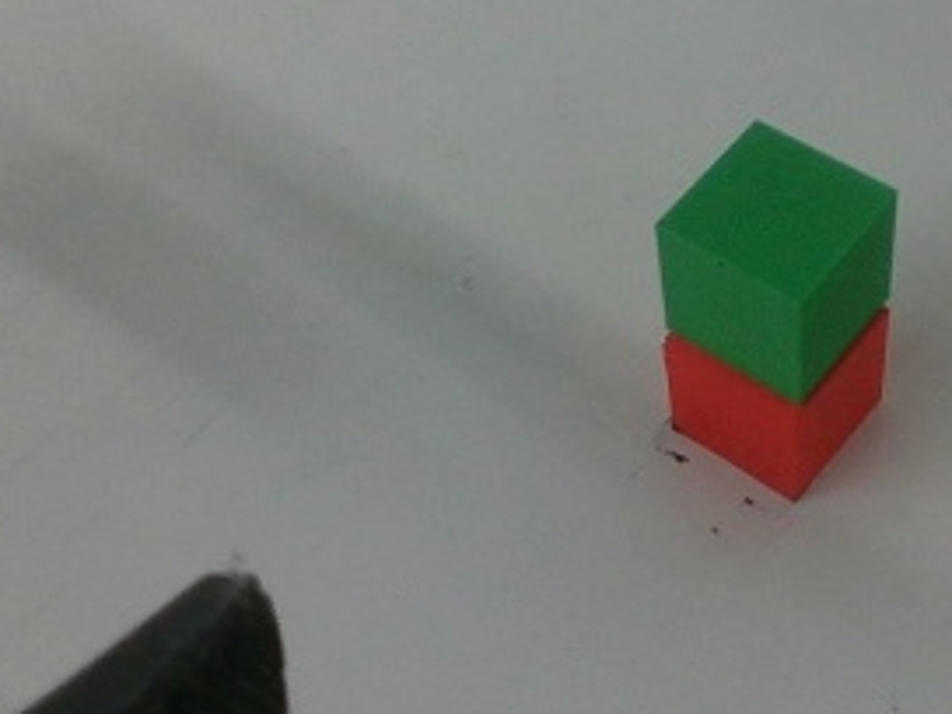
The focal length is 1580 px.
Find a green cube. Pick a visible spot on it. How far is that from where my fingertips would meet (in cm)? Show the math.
Where the fingertips would meet: at (764, 698), depth ~ 11.9 cm
Green cube: at (782, 225), depth ~ 43.0 cm
Ahead = object depth - fingertip depth = 43.0 - 11.9 = 31.1 cm
Right of the fingertips ~ 2.2 cm
Down from the fingertips ~ -4.5 cm
Total distance = sqrt(ahead**2 + right**2 + down**2) = sqrt(31.1**2 + 2.2**2 + (-4.5)**2) = 31.5 cm
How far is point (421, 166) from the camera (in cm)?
58.2
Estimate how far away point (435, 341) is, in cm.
53.8
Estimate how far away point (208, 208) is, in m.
0.576
